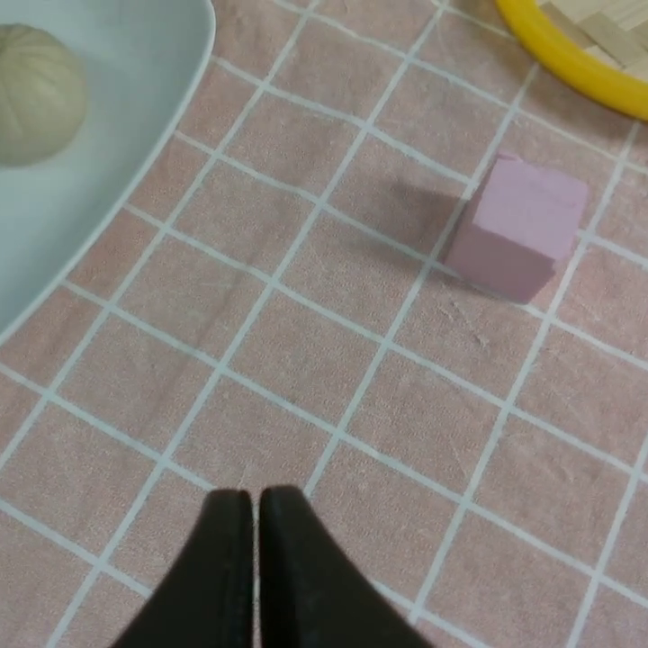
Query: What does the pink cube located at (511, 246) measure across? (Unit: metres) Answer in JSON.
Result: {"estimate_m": 0.038}
